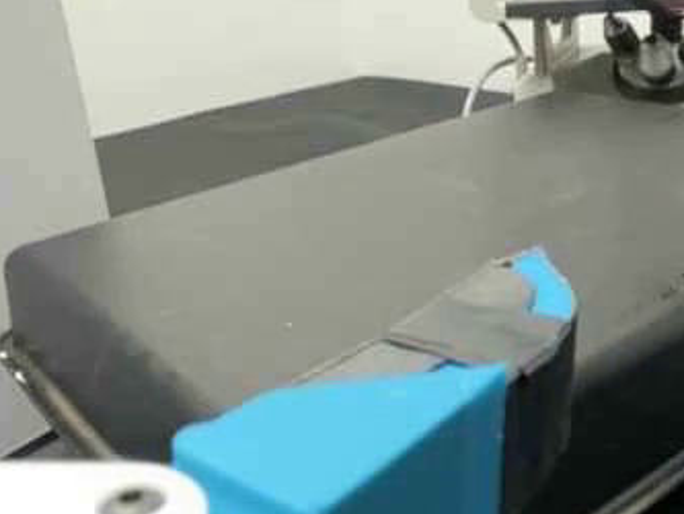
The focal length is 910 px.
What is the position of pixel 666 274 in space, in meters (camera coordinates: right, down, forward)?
(0.110, 0.006, 0.308)

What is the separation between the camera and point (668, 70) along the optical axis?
0.594m

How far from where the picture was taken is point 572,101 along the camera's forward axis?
1.817 ft

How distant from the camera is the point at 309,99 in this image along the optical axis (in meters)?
1.286

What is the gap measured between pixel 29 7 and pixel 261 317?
229mm

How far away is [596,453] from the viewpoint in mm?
259

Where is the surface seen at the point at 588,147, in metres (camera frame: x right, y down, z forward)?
(0.127, -0.056, 0.461)

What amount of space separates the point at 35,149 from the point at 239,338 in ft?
0.699

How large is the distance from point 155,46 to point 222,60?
10.7 centimetres

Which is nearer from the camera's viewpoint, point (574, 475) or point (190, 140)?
point (574, 475)

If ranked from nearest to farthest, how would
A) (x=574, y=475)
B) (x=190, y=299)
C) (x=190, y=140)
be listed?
(x=574, y=475)
(x=190, y=299)
(x=190, y=140)

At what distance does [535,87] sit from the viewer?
65.7cm

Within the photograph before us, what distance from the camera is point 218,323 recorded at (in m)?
0.327

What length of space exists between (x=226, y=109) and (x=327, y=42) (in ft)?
0.743

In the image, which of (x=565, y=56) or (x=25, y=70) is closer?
(x=25, y=70)

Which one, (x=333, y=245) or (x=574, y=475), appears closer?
(x=574, y=475)

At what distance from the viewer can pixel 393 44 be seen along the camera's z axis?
1.366 metres

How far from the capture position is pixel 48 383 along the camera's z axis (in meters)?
0.392

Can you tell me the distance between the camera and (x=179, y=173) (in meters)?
0.973

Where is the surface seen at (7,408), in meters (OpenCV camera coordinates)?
(-0.168, 0.075, 0.488)

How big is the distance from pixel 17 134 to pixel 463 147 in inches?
8.91

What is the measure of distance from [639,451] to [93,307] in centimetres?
20.6

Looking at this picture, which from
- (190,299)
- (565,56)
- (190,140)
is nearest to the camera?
(190,299)
